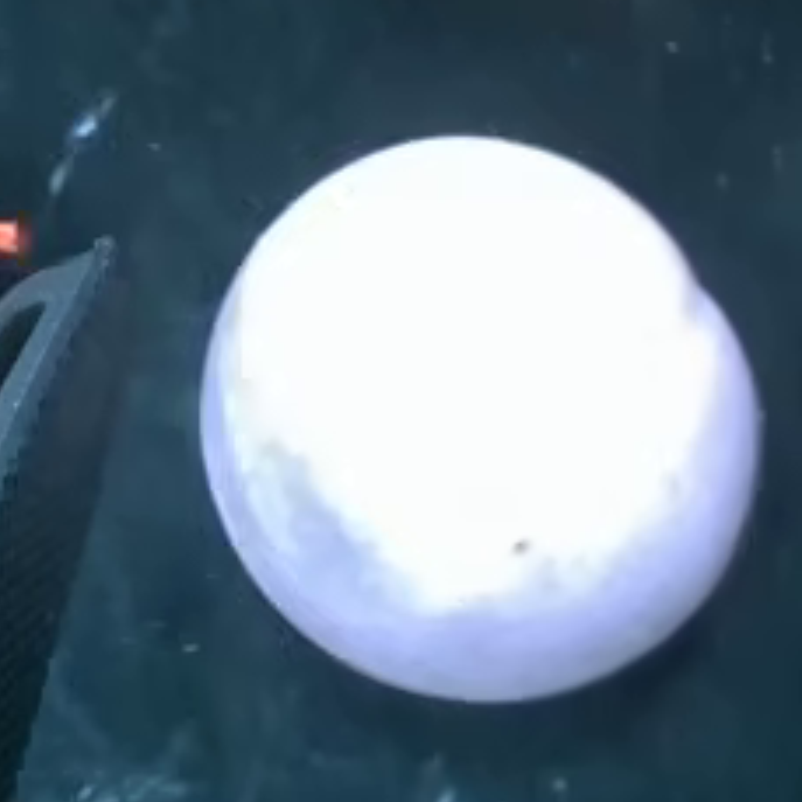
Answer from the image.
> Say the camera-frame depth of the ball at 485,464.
12.1 cm.
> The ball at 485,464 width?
6.6 cm.
